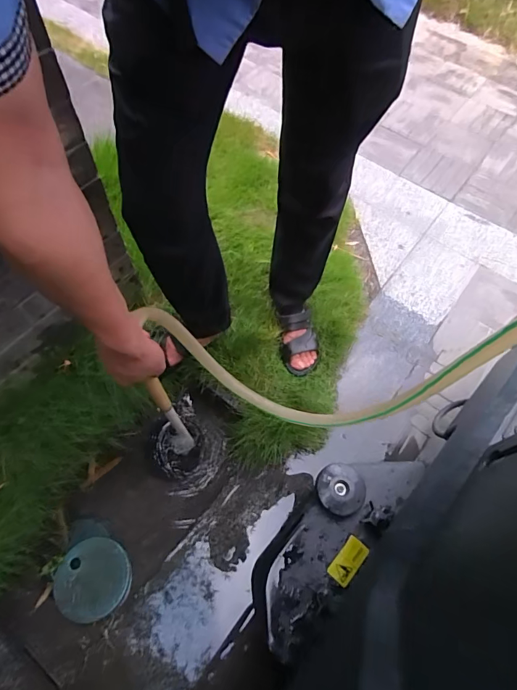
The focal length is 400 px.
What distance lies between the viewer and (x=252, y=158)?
1360mm

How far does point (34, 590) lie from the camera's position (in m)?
0.805

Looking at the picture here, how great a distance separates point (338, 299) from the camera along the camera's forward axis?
1.141 meters

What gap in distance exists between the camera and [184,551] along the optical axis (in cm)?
87.2

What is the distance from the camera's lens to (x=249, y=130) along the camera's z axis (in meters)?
1.442

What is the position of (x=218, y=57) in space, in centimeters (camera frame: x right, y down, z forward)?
(-4.8, -33.8, 46.5)

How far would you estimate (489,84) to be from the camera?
1.758 metres

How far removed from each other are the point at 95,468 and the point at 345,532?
0.577 meters

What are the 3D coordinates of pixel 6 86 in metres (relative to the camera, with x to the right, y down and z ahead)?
(-0.143, -0.147, 0.224)

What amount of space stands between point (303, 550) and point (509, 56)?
7.689 feet

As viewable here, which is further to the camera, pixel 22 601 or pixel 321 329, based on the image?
pixel 321 329

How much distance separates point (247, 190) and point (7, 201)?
3.704ft

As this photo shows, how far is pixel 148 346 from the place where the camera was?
1.678ft

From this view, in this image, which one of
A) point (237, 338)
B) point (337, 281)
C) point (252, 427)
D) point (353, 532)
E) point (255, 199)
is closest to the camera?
point (353, 532)

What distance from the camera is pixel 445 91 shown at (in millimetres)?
1748

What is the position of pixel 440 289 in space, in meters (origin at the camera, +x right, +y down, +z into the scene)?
(0.572, -0.173, 1.239)

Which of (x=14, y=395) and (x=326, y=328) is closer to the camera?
(x=14, y=395)

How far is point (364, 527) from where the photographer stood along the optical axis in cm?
75.4

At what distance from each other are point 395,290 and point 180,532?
2.989 ft

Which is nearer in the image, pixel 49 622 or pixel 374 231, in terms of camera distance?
pixel 49 622

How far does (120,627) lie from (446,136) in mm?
1911

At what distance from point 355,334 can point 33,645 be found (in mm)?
999

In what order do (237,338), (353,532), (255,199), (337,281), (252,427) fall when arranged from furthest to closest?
(255,199) > (337,281) > (237,338) > (252,427) > (353,532)
